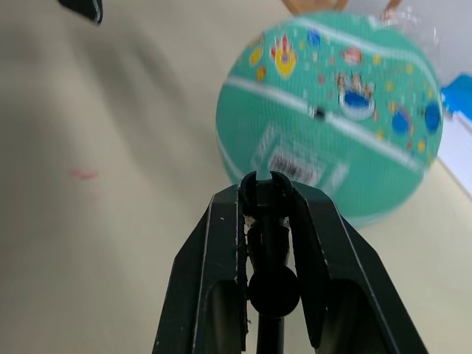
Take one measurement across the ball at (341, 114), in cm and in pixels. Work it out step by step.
Actual size ≈ 15.2 cm
Edge pixels: (229, 74), (437, 148)
Size in the image = sqrt((437 - 229)^2 + (148 - 74)^2) = 221 px
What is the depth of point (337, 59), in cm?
18.4
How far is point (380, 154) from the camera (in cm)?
17.8
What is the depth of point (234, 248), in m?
0.064
